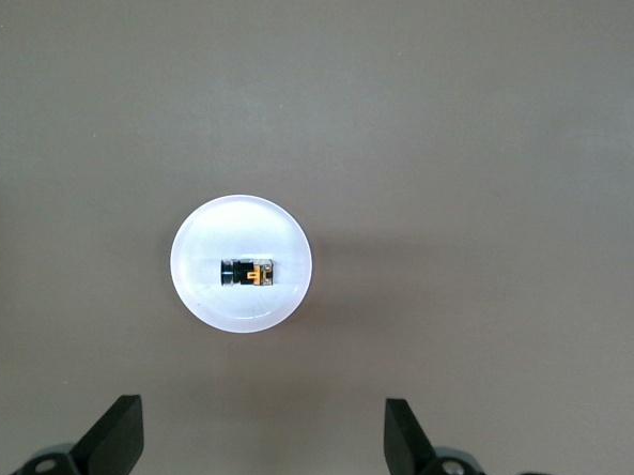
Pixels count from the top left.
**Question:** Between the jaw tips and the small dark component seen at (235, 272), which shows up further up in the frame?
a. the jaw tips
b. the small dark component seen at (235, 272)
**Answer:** b

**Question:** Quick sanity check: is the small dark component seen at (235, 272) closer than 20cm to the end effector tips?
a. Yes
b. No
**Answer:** b

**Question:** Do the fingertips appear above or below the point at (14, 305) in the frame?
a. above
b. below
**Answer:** b

